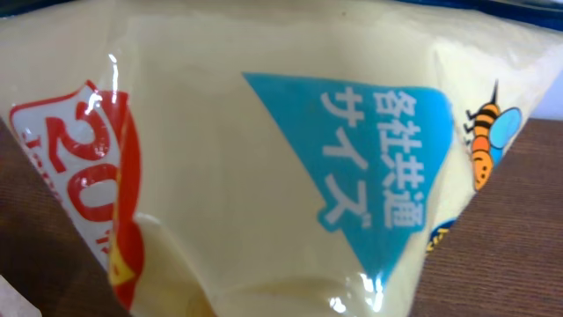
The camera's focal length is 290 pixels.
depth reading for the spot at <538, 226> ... 7.2 inches
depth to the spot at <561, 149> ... 8.3 inches
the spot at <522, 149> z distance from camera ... 8.4 inches
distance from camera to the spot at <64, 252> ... 7.6 inches
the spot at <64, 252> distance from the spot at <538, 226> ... 12.4 inches
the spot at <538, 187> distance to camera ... 7.7 inches
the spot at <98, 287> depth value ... 7.1 inches
